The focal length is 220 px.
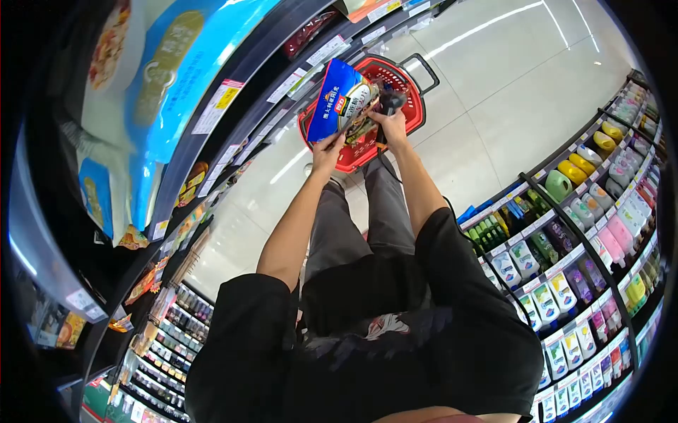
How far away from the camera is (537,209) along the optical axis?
2.862 feet

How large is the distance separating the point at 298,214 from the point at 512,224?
1.265 meters

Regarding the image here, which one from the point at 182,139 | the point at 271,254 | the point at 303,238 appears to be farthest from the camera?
the point at 303,238

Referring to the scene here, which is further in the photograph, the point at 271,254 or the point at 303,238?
the point at 303,238

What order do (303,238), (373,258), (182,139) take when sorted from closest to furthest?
(182,139) < (303,238) < (373,258)

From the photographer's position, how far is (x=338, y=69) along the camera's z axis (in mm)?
557

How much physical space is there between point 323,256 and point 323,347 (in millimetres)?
353

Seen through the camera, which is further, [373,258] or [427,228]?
[373,258]

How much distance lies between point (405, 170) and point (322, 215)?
0.459 m

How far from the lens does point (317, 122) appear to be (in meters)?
0.646

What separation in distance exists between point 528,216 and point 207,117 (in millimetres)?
1455

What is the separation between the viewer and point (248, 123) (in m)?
0.477

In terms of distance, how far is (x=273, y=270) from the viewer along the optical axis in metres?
0.357

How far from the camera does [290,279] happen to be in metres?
0.363

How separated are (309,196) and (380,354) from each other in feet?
1.130

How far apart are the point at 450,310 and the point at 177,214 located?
2.406 ft

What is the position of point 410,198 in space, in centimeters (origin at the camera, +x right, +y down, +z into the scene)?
(14.2, -3.4, 43.0)

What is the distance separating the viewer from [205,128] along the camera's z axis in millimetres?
255

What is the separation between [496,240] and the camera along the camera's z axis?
3.351 feet

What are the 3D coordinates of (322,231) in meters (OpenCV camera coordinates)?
(-0.065, 0.058, 0.745)

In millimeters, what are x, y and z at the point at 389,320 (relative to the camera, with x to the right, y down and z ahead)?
(78, 172, 316)

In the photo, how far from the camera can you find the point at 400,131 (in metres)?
0.472
